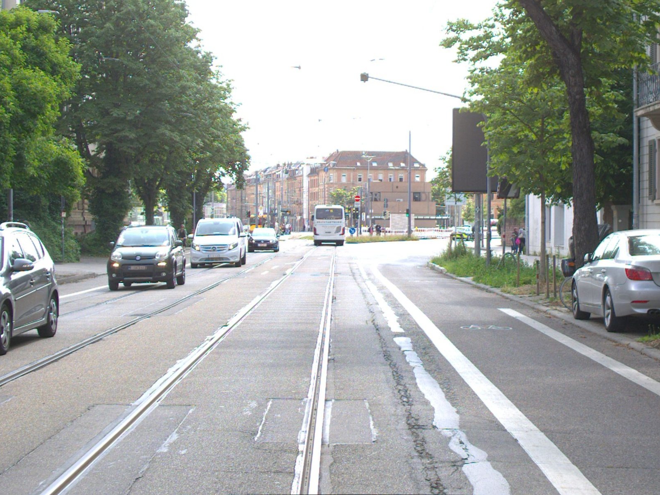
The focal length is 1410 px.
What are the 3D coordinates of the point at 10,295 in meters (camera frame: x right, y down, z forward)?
(-3.73, 0.56, 16.52)

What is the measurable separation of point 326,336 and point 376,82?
26414 mm

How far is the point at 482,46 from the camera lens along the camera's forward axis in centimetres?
4427

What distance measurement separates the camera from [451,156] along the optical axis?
5868cm

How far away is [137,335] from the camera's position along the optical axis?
19410 millimetres

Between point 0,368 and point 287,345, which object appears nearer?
point 0,368

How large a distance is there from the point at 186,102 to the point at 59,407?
61.1 m

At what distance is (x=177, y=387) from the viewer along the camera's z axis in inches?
524

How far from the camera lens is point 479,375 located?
1461 centimetres

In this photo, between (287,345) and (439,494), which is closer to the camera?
(439,494)

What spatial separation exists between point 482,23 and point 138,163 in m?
30.7

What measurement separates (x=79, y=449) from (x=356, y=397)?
12.0 feet

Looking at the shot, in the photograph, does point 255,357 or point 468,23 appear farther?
point 468,23

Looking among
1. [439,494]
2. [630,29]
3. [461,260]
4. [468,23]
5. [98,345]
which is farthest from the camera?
[461,260]

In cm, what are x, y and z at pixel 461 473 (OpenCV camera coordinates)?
(81, 137, 863)

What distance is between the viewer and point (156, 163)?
240 feet

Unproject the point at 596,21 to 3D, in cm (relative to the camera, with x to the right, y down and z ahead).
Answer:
(473, -399, 2506)

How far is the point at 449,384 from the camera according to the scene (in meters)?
13.6

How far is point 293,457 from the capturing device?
9.36m

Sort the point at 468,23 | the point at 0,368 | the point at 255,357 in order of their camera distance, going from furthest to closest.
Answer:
the point at 468,23 > the point at 255,357 > the point at 0,368

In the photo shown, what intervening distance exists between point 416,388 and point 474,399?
2.68 ft

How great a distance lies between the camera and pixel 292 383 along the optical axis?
13.7 metres

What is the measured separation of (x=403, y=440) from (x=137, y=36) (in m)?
60.5
